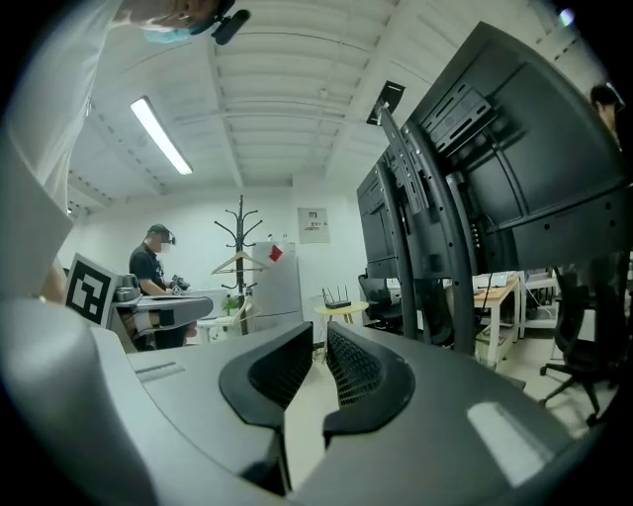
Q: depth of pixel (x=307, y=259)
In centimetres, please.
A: Pixel (x=307, y=259) sits about 219.1 centimetres away.
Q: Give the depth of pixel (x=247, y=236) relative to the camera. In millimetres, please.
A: It's about 2234 millimetres away.
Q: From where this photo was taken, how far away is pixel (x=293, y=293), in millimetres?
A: Looks like 1715 millimetres.
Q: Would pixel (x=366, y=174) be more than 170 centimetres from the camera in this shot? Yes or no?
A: yes
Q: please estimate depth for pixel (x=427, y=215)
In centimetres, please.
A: Maybe 45.0 centimetres.
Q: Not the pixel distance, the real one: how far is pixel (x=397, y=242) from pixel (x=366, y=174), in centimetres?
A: I'd say 281.0 centimetres.
